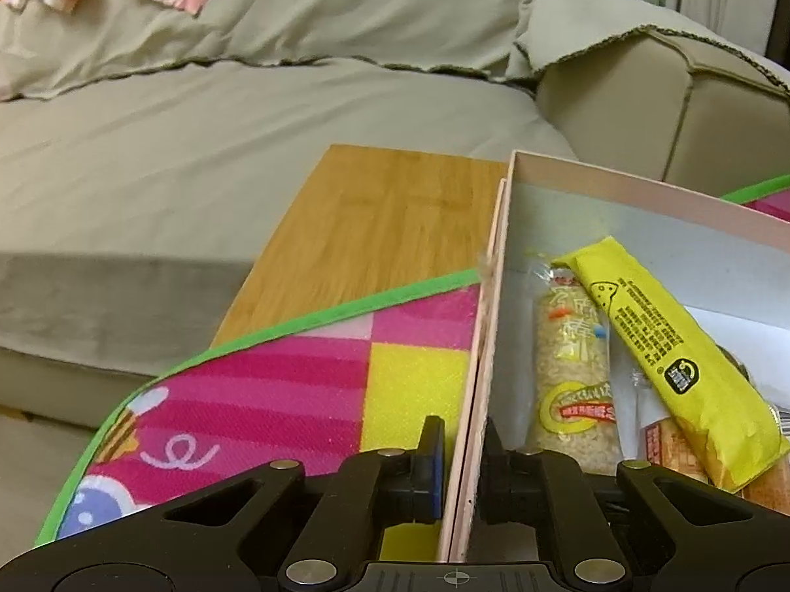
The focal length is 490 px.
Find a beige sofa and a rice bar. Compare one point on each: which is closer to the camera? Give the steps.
Beige sofa: at (192, 97), depth: about 61.7 cm
Rice bar: at (571, 378), depth: about 17.1 cm
Compare the depths: 17.1 < 61.7
Closer: rice bar
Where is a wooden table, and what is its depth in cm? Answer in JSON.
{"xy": [375, 208], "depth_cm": 30.8}
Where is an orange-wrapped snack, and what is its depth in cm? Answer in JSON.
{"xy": [781, 489], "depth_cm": 14.4}
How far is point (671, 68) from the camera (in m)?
0.36
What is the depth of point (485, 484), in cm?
9.8
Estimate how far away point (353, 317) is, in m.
0.22
